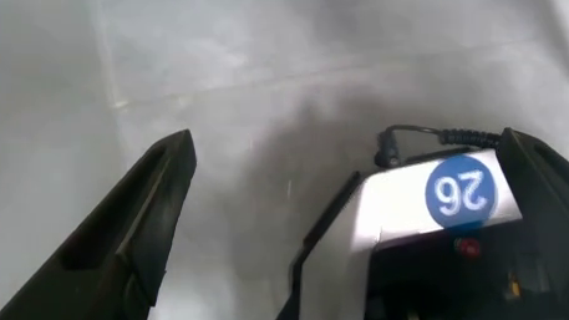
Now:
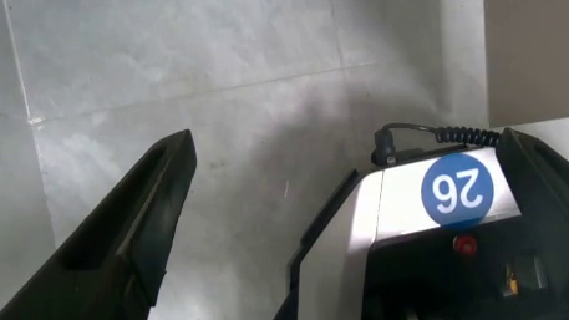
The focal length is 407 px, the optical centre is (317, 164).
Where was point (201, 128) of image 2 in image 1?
[281, 114]
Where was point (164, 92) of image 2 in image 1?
[246, 78]
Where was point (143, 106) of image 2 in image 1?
[225, 91]
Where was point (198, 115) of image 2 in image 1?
[279, 100]
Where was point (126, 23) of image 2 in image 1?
[209, 9]
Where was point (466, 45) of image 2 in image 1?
[537, 35]
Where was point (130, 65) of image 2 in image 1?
[212, 50]
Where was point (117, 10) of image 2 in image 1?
out of view
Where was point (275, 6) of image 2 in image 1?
out of view
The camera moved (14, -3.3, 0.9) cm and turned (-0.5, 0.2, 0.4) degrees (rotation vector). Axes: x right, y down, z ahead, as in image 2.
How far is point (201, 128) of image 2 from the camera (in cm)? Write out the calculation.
In image 1: (281, 114)
Lens distortion: small
With the camera's turn undone = (281, 114) rotated by (0.5, -0.2, -0.4) degrees = (279, 111)
Parallax in x = 279 - 201 = 78 px
Pixels from centre = 279 - 317 = -38 px
Depth = (focal length · move right - pixels from centre · move ahead) / parallax = (407 · 14 - (-38) · 0.9) / 78 = (5698 - (-34.2)) / 78 = 5732.2 / 78 = 73.5 cm
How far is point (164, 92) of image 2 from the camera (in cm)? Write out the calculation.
In image 1: (246, 78)
Lens distortion: small
With the camera's turn undone = (246, 78) rotated by (0.5, -0.2, -0.4) degrees = (244, 75)
Parallax in x = 244 - 164 = 80 px
Pixels from centre = 244 - 317 = -73 px
Depth = (focal length · move right - pixels from centre · move ahead) / parallax = (407 · 14 - (-73) · 0.9) / 80 = (5698 - (-65.7)) / 80 = 5763.7 / 80 = 72.0 cm
